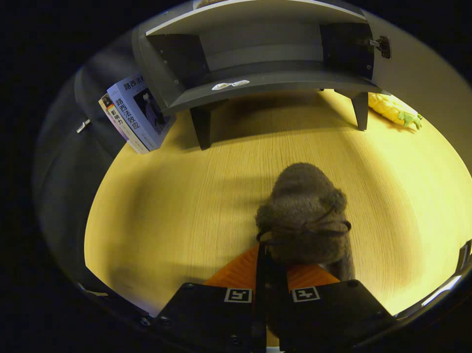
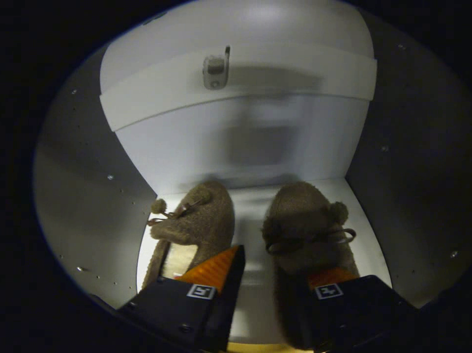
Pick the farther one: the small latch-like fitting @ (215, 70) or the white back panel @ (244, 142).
The white back panel
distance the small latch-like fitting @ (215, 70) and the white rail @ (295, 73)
74 mm
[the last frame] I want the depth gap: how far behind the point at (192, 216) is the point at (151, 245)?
47 mm
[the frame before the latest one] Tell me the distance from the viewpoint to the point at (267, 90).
182 mm
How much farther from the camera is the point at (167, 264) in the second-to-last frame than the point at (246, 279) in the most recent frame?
44 mm
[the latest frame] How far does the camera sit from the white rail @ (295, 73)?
115 mm
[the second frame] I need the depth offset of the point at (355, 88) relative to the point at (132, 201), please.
-99 mm
